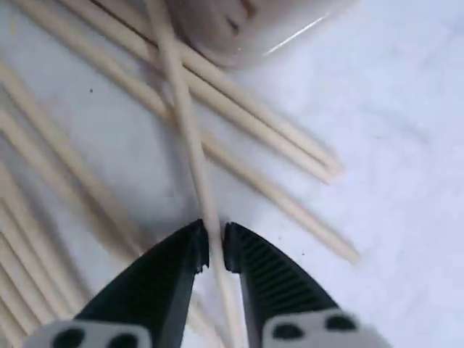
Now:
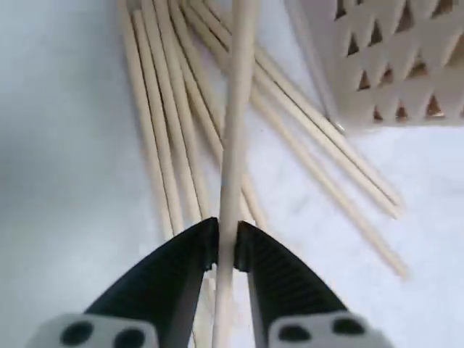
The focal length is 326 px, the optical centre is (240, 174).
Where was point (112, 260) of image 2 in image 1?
out of view
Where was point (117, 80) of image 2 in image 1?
out of view
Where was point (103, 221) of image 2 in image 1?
out of view
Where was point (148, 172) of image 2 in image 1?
out of view
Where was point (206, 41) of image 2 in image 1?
out of view
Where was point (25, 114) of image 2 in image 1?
out of view
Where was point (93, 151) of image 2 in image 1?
out of view
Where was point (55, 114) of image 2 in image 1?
out of view
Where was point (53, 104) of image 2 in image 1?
out of view
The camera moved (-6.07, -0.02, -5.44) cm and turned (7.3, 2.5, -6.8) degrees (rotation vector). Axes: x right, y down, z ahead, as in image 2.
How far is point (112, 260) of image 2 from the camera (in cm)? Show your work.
In image 1: out of view, so can't triangulate
Depth by eye ≈ 16.1 cm
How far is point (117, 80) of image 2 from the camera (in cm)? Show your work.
In image 1: out of view, so can't triangulate
Depth by eye ≈ 14.9 cm
